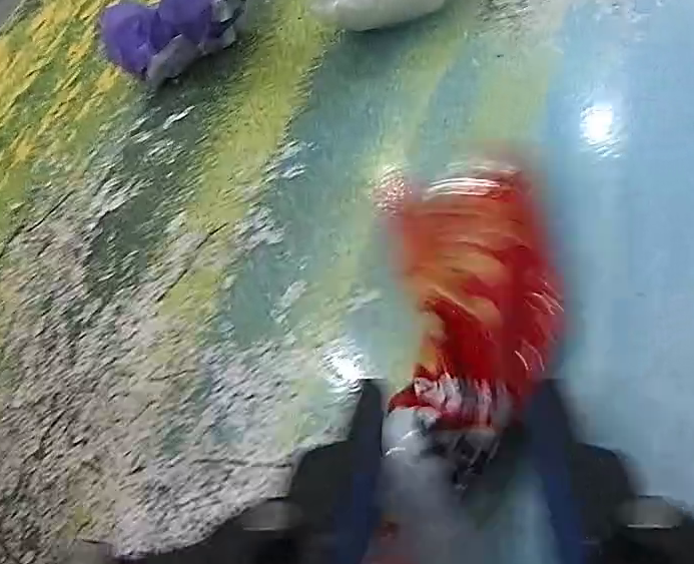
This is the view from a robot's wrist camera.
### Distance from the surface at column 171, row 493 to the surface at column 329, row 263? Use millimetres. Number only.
75

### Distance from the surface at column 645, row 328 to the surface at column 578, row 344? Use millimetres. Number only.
16

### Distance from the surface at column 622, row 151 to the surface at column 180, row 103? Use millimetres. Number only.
165

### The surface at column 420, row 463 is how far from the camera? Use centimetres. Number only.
11.4

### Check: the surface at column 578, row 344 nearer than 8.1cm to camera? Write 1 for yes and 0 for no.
0

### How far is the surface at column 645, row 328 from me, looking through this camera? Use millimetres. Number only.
126

